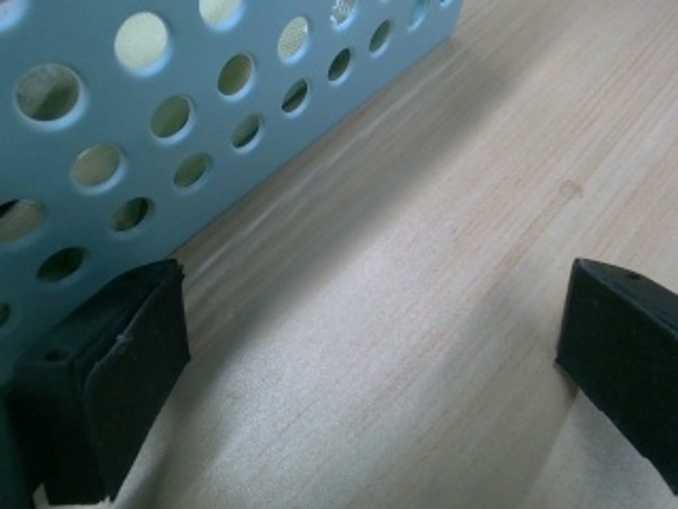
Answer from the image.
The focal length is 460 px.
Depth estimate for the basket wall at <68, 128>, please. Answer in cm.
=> 6.5 cm from the camera.
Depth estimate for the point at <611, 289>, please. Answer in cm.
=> 7.6 cm from the camera.
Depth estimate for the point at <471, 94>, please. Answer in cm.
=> 13.9 cm from the camera.
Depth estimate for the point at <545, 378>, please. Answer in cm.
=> 10.0 cm from the camera.
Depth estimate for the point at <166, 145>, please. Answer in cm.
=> 8.2 cm from the camera.
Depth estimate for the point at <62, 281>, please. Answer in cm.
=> 8.3 cm from the camera.
